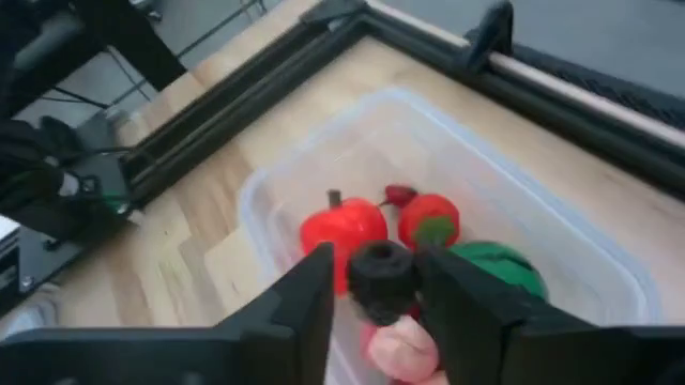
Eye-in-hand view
The camera defines the axes x right, y down, z forward. What's the position of the round green watermelon relative to it in inches? (2.7, 1.2, 6.5)
